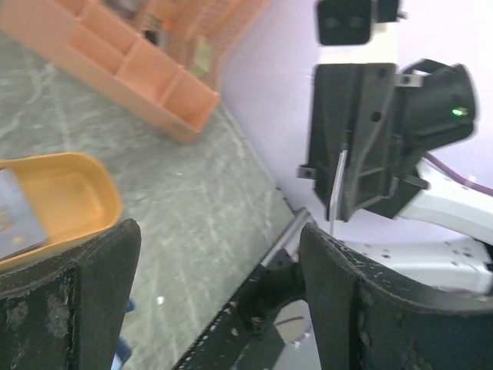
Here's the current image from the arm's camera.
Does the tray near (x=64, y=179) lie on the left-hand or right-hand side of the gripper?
Should be left.

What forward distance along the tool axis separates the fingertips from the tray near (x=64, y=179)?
Around 18.4 cm forward.

